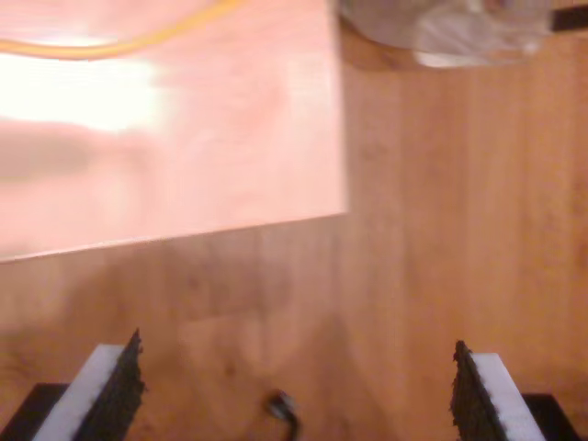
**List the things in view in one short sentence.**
A shiny pinkish sheet, a yellow cord-like strip, a clear shiny object, a small dark object and two gripper fingers are seen over a wooden surface.

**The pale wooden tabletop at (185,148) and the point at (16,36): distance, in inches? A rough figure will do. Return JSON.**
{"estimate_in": 4}

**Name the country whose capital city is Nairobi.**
Kenya

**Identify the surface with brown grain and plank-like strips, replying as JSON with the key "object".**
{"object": "wooden surface"}

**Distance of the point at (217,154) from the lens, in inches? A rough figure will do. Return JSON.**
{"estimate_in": 12}

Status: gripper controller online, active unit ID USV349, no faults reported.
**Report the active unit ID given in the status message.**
USV349

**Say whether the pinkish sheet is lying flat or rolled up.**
Lying flat

